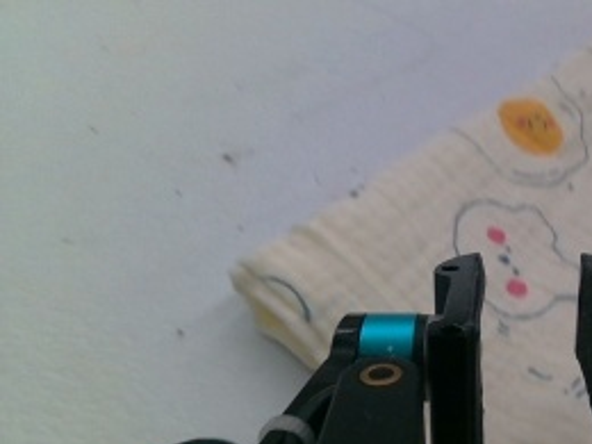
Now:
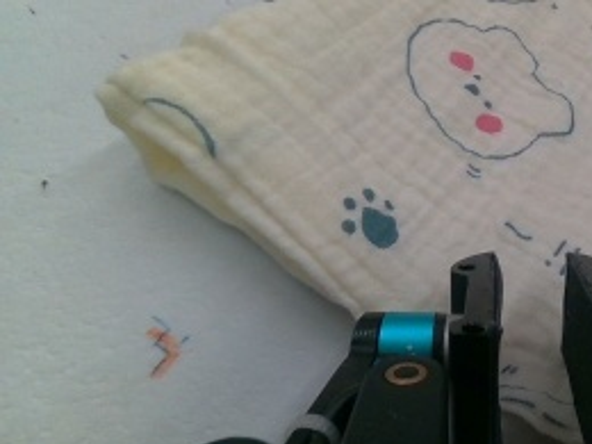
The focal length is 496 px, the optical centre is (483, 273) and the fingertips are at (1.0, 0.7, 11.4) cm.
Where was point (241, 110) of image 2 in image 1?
[329, 285]
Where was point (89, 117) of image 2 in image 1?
[215, 279]
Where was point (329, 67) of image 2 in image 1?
[394, 247]
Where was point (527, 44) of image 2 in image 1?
[548, 220]
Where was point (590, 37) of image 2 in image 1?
out of view
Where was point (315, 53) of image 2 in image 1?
[384, 237]
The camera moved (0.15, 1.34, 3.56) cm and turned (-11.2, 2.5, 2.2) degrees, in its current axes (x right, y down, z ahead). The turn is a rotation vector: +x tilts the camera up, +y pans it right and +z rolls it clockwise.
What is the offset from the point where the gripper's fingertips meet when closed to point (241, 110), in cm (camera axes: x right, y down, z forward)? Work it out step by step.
Same point in image 1: (329, 285)
Lens distortion: small
Without the rotation = (329, 285) rotated by (11.2, -2.5, -2.2) degrees = (301, 193)
Shift in y = 193 - 110 = 83 px
Pixels from centre = 193 - 273 = -80 px
Depth = (focal length * move down - pixels from centre * move ahead) / shift = (496 * 1.34 - (-80) * 3.56) / 83 = (664.64 - (-284.8)) / 83 = 949.44 / 83 = 11.4 cm
Right of the camera = (x - centre x) * depth / focal length = (241 - 483) * 11.4 / 496 = -5.6 cm
Down from the camera = (y - centre y) * depth / focal length = (110 - 273) * 11.4 / 496 = -3.7 cm
Offset = (right, down, depth) - fingertips = (-5.6, -3.7, 11.4) - (1.0, 0.7, 11.4) = (-6.6, -4.4, 0.0) cm
Between the fingers? no
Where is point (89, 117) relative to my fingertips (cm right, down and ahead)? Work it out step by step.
Same point in image 1: (215, 279)
Lens distortion: small
Without the rotation = (215, 279) rotated by (11.2, -2.5, -2.2) degrees = (181, 191)
Shift in x = 181 - 89 = 92 px
Pixels from centre = 181 - 483 = -302 px
Depth = (focal length * move right - pixels from centre * move ahead) / shift = (496 * 0.15 - (-302) * 3.56) / 92 = (74.4 - (-1075.12)) / 92 = 1149.52 / 92 = 12.5 cm
Right of the camera = (x - centre x) * depth / focal length = (89 - 483) * 12.5 / 496 = -9.9 cm
Down from the camera = (y - centre y) * depth / focal length = (117 - 273) * 12.5 / 496 = -3.9 cm
Offset = (right, down, depth) - fingertips = (-9.9, -3.9, 12.5) - (1.0, 0.7, 11.4) = (-10.9, -4.6, 1.1) cm
Between the fingers? no
